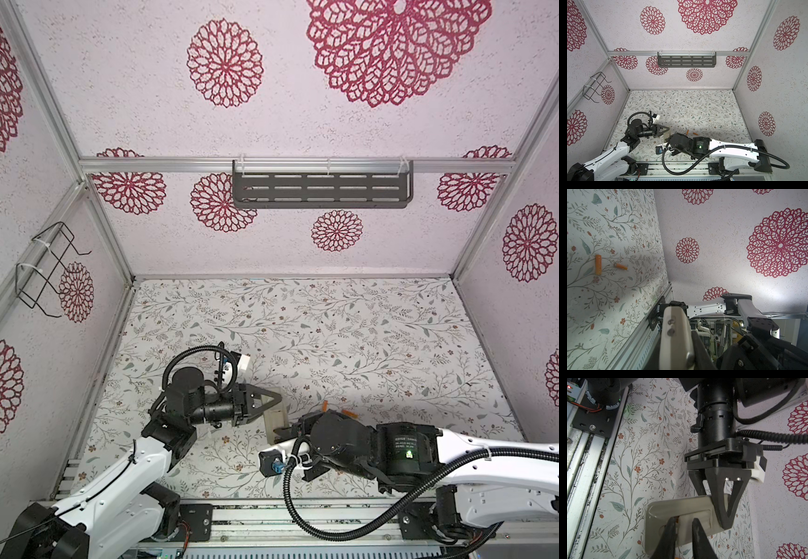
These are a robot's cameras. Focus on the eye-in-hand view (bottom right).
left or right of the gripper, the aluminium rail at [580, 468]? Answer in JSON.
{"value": "left"}
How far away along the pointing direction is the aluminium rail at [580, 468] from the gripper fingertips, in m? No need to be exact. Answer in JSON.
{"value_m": 0.14}
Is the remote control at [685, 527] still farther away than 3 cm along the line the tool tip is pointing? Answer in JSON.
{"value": false}
